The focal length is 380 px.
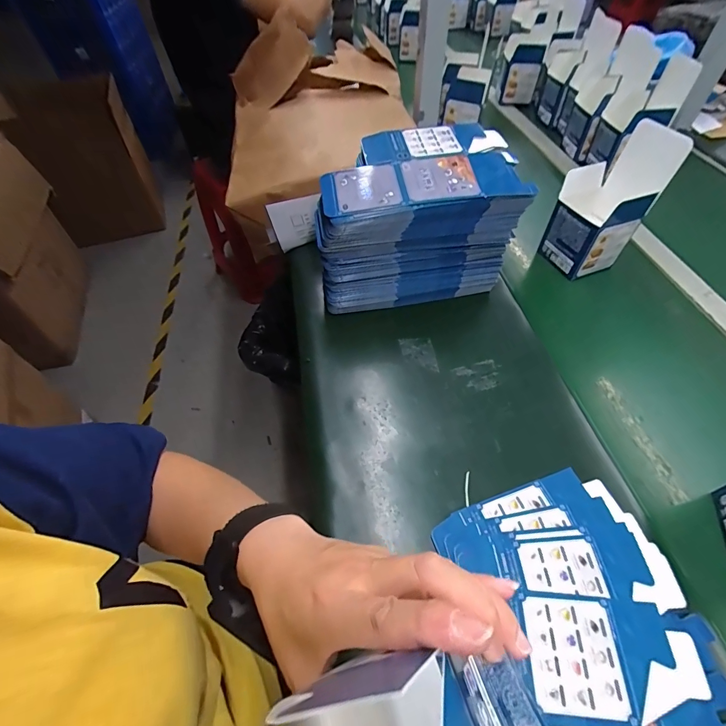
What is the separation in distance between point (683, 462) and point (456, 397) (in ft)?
1.385

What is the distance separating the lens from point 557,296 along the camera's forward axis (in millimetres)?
627

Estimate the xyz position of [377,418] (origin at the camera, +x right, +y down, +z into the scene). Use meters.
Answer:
(0.016, 0.065, 0.439)

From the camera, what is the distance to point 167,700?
195mm

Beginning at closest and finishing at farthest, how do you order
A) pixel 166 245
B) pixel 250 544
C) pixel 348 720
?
1. pixel 348 720
2. pixel 250 544
3. pixel 166 245

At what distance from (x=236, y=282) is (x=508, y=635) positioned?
1651 millimetres

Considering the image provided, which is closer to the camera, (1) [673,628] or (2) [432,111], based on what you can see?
(1) [673,628]

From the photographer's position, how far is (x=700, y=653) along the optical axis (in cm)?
29.7

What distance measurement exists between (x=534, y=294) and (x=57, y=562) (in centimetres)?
67.0

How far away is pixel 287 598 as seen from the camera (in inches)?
7.62

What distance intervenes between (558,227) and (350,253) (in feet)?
1.063

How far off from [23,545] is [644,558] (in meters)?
0.449

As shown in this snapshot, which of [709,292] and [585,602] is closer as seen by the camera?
[585,602]

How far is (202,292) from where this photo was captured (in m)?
1.596

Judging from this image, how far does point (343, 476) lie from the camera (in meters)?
0.400

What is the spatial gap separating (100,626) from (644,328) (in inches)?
27.95

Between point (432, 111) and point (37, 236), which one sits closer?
point (432, 111)

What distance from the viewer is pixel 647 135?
46.5 centimetres

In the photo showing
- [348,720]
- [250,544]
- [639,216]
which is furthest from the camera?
[639,216]

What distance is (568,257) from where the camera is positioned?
55.4 cm

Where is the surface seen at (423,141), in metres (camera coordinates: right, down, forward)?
(0.077, -0.279, 0.476)

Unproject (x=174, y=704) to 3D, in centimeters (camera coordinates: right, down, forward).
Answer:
(-9.8, 17.8, 19.7)

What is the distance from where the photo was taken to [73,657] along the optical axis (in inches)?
7.03
